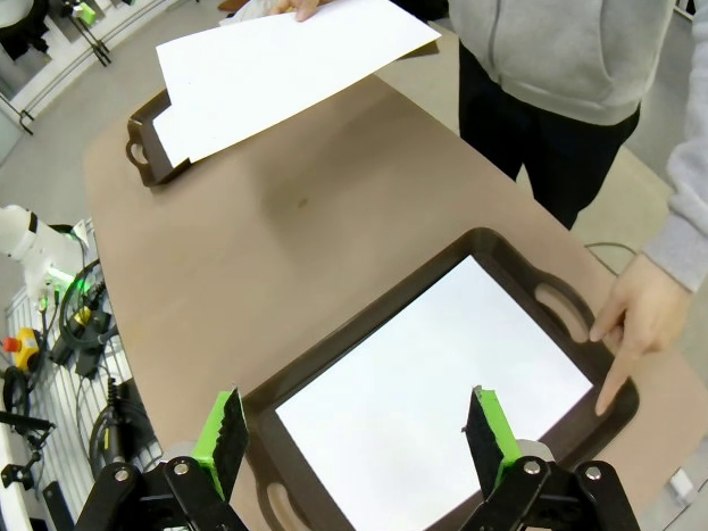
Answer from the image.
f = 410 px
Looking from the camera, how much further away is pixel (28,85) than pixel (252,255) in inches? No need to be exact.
86 in
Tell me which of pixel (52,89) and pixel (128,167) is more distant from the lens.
Pixel (52,89)
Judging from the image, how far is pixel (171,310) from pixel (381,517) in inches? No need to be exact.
16 in
